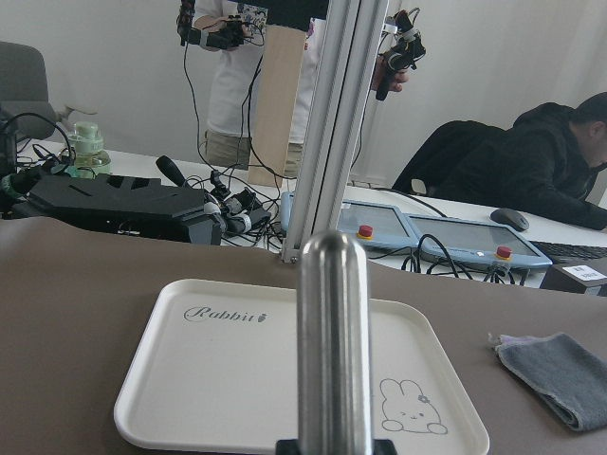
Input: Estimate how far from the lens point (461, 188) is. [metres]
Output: Around 1.735 metres.
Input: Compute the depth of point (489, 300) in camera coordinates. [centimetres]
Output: Around 61.5 centimetres.
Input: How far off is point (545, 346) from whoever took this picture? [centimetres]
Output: Around 51.8 centimetres.
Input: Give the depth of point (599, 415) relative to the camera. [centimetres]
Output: Around 41.9 centimetres.
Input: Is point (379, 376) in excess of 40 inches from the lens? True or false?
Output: False.
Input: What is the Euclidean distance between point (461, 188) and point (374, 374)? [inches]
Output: Around 57.0 inches.
